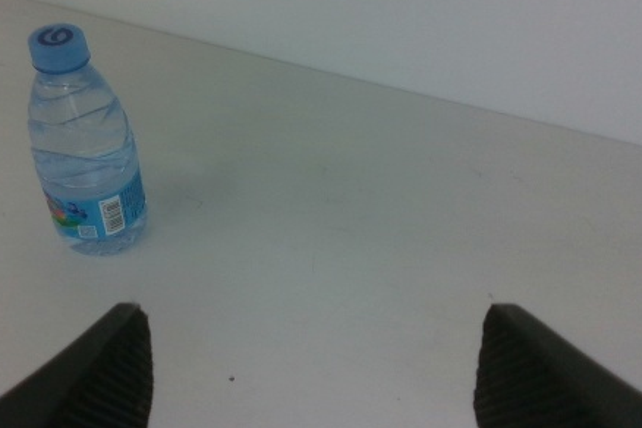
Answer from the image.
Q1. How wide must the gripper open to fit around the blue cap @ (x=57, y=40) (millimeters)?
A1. 31 millimeters

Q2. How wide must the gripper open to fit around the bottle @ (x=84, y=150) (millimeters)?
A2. 60 millimeters

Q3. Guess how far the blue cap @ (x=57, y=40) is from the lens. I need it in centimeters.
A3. 37.7 centimeters

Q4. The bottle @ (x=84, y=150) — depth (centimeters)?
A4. 41.4 centimeters

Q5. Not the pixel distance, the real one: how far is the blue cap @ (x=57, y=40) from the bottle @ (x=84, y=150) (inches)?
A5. 2.8 inches

